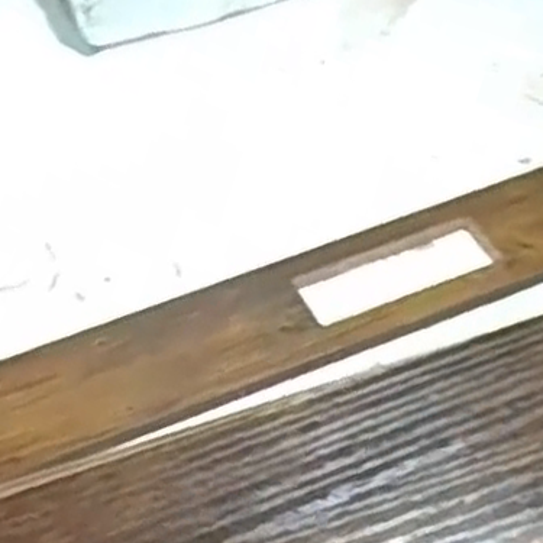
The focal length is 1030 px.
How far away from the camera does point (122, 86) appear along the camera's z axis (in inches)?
33.15

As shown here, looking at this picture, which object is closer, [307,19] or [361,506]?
[361,506]

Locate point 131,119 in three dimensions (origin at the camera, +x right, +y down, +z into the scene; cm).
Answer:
(-10.9, -11.8, 80.6)

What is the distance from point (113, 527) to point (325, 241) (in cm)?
39.9

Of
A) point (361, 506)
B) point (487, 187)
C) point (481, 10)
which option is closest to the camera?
point (361, 506)

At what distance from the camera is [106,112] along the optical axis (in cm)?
81.7

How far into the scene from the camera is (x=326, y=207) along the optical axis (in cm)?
71.3

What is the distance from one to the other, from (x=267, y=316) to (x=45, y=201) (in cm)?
20.9

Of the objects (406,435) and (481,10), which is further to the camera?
(481,10)

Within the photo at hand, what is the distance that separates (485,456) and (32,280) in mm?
430

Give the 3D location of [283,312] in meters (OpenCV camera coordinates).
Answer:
(0.007, 0.025, 0.637)

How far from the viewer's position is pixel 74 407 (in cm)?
58.4

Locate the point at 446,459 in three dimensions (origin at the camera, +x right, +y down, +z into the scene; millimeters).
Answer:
(57, 61, 334)

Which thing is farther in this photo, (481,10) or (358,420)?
(481,10)

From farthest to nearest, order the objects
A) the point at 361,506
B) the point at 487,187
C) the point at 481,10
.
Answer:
the point at 481,10
the point at 487,187
the point at 361,506

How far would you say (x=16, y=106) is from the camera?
0.837m

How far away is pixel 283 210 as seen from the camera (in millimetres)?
714

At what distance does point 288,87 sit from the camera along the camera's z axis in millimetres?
825

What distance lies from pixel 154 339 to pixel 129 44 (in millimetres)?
352

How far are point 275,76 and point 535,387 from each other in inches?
20.88

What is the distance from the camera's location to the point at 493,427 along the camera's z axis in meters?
0.344

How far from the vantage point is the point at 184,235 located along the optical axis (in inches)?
27.78

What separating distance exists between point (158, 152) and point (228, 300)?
17.4cm
